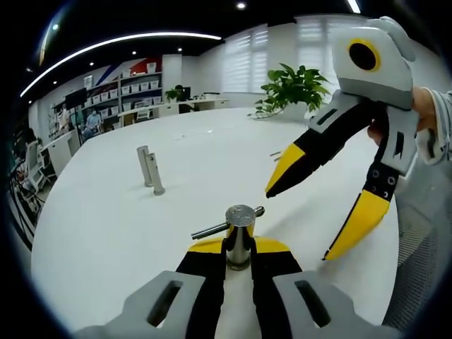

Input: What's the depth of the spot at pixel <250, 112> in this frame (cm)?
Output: 97.7 centimeters.
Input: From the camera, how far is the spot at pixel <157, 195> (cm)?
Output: 20.0 centimeters.
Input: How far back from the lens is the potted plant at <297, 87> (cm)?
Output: 66.9 centimeters.
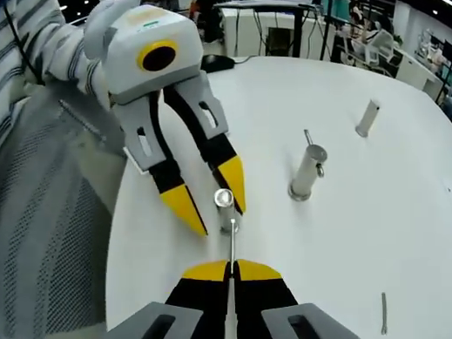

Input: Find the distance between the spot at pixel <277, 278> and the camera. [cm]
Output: 7.7 centimeters.
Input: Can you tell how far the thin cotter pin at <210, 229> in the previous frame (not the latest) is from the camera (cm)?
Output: 9.3 centimeters.
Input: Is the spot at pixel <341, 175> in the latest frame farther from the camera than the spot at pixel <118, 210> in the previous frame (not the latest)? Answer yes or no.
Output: Yes.
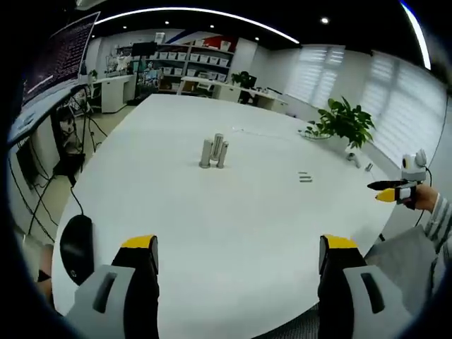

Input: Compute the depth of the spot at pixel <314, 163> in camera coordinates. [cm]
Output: 53.0 centimeters.
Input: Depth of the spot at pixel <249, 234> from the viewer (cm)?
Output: 22.5 centimeters.
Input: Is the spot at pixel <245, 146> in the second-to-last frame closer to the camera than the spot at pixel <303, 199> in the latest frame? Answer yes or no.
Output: Yes.
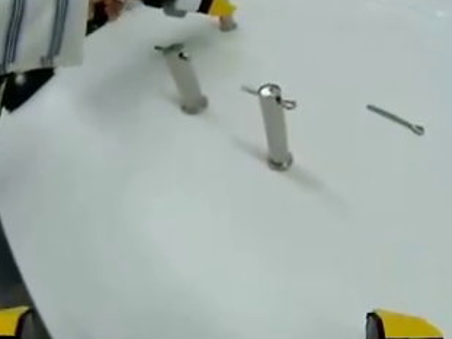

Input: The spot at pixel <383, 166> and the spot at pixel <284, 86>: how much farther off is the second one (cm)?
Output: 8.3 centimeters.
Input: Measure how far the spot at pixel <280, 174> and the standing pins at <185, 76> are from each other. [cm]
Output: 11.6 centimeters.
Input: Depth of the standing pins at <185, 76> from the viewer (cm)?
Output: 25.4 centimeters.
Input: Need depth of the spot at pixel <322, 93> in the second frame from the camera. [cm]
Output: 31.6 centimeters.
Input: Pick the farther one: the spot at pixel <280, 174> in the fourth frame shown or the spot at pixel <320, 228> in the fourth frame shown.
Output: The spot at pixel <280, 174> in the fourth frame shown.
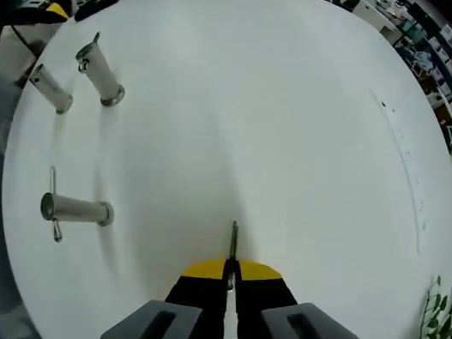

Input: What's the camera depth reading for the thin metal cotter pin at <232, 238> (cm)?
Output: 12.1 centimeters.
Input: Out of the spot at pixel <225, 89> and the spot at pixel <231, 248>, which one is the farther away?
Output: The spot at pixel <225, 89>.
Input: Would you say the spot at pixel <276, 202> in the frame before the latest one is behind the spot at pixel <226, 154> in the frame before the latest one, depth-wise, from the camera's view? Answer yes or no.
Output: No.
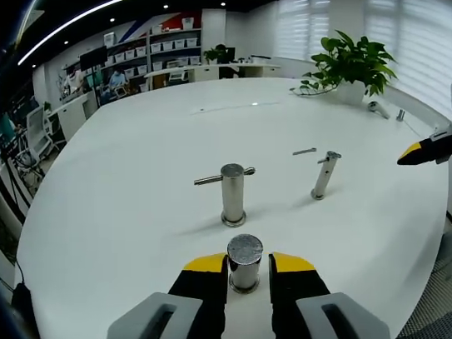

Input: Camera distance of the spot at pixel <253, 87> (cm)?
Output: 74.1 centimeters.
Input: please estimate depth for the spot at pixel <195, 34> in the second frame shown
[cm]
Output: 9.7 centimeters.
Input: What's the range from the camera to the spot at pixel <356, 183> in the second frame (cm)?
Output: 19.0 centimeters.
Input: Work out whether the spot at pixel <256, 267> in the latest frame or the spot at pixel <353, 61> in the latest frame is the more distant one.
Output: The spot at pixel <353, 61> in the latest frame.
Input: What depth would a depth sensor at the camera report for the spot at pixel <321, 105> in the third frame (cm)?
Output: 259.7 centimeters.
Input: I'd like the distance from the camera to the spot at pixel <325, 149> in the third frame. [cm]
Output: 77.4 centimeters.
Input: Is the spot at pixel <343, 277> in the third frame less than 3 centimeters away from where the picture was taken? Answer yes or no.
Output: No.
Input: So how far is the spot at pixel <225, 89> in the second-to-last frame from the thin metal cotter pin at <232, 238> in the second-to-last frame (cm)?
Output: 12.7 centimeters.
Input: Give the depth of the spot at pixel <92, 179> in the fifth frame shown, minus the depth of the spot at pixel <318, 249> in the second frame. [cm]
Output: -3.1 centimeters.
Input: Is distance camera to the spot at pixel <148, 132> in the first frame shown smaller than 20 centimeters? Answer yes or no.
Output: No.
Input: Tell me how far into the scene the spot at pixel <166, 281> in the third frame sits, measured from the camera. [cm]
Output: 13.3 centimeters.
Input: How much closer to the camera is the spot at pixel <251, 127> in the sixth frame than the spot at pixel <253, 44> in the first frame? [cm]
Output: 210.6 centimeters.
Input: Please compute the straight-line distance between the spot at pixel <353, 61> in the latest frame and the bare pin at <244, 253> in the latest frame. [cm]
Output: 80.1 centimeters.
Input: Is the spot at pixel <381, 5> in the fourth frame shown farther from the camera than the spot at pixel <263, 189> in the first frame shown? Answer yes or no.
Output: Yes.
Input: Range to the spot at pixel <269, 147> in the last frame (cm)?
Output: 29.9 centimeters.
